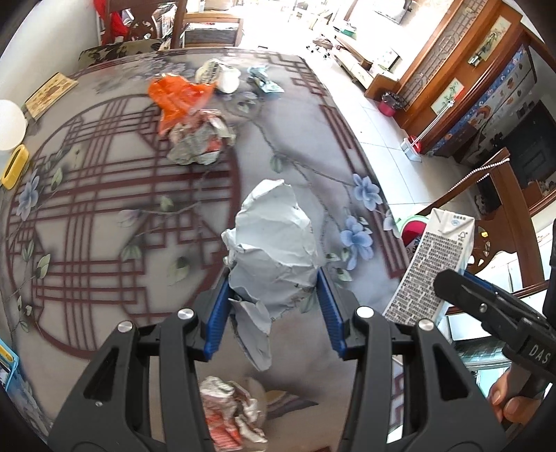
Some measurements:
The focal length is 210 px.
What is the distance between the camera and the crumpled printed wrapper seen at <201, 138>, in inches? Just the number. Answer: 9
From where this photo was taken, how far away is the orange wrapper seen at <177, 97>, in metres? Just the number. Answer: 0.26
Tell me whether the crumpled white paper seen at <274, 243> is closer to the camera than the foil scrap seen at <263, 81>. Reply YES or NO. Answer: YES.
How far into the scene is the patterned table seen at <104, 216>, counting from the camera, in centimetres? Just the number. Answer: 20
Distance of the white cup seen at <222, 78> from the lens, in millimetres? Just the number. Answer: 312
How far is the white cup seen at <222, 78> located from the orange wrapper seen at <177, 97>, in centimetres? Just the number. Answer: 10
